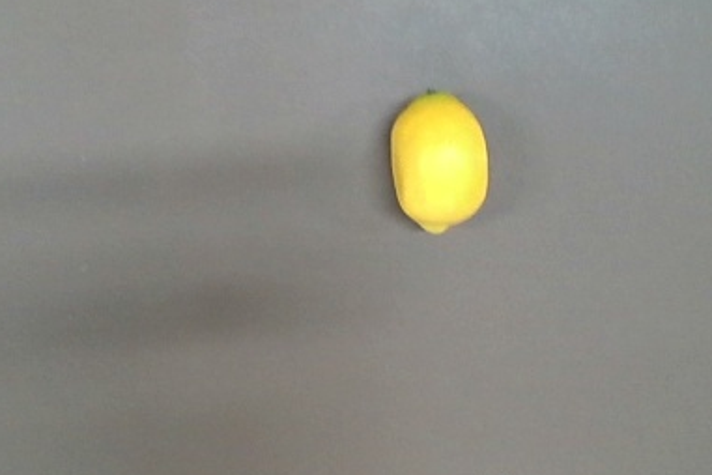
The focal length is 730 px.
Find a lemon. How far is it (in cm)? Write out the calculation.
Location: (438, 137)
Endpoints: (439, 92), (439, 232)
Size in pixels = 232 - 92 = 140 px
Actual size ≈ 8.9 cm
Distance from the camera = focal length × actual size / size in pixels = 730 × 8.9 / 140 = 46.4 cm
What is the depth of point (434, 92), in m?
0.472
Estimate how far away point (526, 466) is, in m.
0.547
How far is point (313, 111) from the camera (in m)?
0.500
